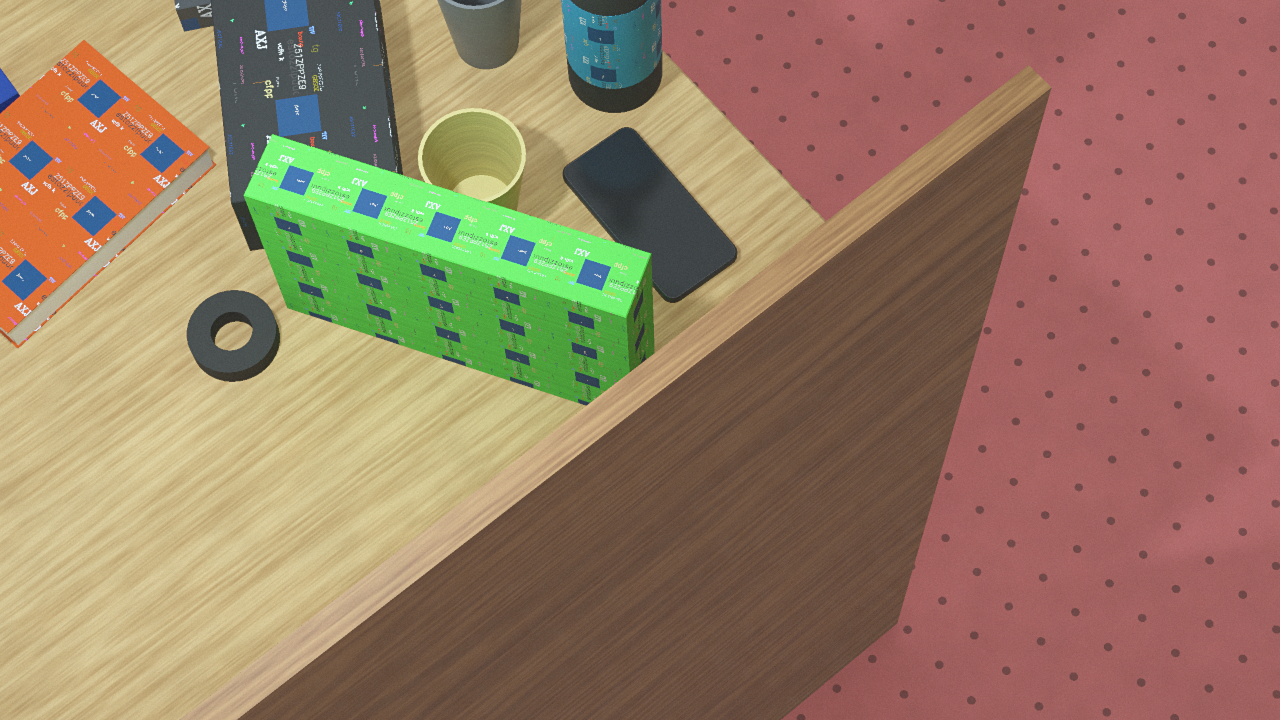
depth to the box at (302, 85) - 6 ft.
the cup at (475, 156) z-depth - 6 ft.
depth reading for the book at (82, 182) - 6 ft.
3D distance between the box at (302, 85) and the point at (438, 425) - 1 ft.
